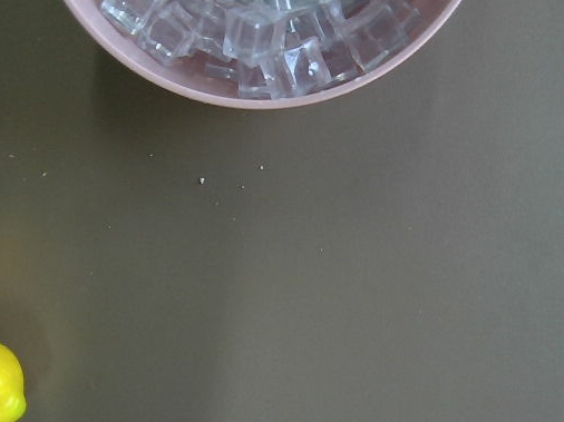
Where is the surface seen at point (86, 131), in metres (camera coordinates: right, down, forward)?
(-0.122, -0.049, 0.323)

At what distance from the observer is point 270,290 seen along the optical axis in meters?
0.32

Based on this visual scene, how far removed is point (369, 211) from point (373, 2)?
0.12 m

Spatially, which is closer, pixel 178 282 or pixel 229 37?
pixel 229 37

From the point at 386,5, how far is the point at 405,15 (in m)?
0.01

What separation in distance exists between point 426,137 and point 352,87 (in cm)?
11.2

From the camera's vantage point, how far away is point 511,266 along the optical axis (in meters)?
0.31

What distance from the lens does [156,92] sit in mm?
320

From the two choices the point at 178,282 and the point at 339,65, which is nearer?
the point at 339,65

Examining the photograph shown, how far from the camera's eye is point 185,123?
12.59 inches

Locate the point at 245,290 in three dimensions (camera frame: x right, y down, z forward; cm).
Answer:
(-2.3, 5.0, 32.1)

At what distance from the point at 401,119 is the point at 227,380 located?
19.5cm

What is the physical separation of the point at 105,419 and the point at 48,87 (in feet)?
0.70

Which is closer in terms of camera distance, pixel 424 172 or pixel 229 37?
pixel 229 37

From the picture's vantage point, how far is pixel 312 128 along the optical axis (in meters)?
0.32

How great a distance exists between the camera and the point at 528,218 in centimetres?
31.2

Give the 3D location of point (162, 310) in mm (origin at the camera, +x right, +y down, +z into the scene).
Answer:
(-76, 63, 324)

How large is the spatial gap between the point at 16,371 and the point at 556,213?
0.33 m

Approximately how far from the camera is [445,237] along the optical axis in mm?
315

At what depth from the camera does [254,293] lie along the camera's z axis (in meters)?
0.32

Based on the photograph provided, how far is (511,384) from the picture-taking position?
315mm
